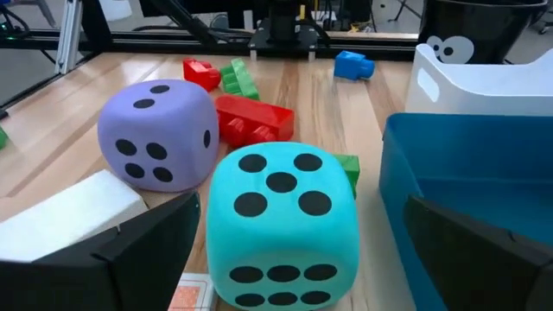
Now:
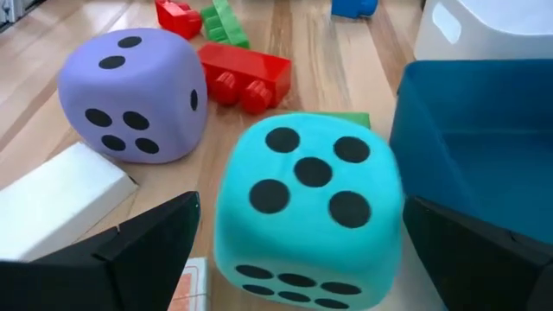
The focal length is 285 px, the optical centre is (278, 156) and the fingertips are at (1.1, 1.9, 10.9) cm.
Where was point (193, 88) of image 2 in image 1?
[207, 129]
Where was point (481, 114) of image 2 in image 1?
[462, 162]
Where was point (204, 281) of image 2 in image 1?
[209, 295]
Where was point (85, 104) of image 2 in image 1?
[117, 135]
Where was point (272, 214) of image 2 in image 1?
[254, 217]
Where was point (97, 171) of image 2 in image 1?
[116, 194]
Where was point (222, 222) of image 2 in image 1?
[212, 233]
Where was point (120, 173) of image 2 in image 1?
[136, 196]
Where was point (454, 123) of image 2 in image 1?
[433, 169]
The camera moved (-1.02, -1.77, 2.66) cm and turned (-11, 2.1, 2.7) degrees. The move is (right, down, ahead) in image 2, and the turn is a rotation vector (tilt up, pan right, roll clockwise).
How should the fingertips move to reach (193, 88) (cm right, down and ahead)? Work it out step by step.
Same point in image 1: (207, 129)
Lens distortion: small
Without the rotation = (207, 129) rotated by (11, -2.1, -2.7) degrees = (190, 75)
Parallax in y = 75 − 88 = -13 px
Pixels from centre = 75 − 156 = -81 px
Depth = (focal length × move down − pixels from centre × move ahead) / parallax = (285 × (-1.77) − (-81) × 2.66) / (-13) = (-504.45 − (-215.46)) / (-13) = -288.99 / (-13) = 22.2 cm
Right of the camera = (x − centre x) × depth / focal length = (193 − 278) × 22.2 / 285 = -6.6 cm
Down from the camera = (y − centre y) × depth / focal length = (88 − 156) × 22.2 / 285 = -5.3 cm
Offset = (right, down, depth) − fingertips = (-6.6, -5.3, 22.2) − (1.1, 1.9, 10.9) = (-7.7, -7.2, 11.3) cm
Between the fingers? no
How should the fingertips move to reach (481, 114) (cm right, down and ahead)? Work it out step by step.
Same point in image 1: (462, 162)
Lens distortion: small
Without the rotation = (462, 162) rotated by (11, -2.1, -2.7) degrees = (449, 99)
Parallax in x = 449 − 481 = -32 px
Pixels from centre = 449 − 278 = 171 px
Depth = (focal length × move right − pixels from centre × move ahead) / parallax = (285 × (-1.02) − 171 × 2.66) / (-32) = (-290.7 − 454.86) / (-32) = -745.56 / (-32) = 23.3 cm
Right of the camera ≈ 16.9 cm
Down from the camera ≈ -3.5 cm
Offset = (right, down, depth) − fingertips = (16.9, -3.5, 23.3) − (1.1, 1.9, 10.9) = (15.8, -5.4, 12.4) cm
Between the fingers? no
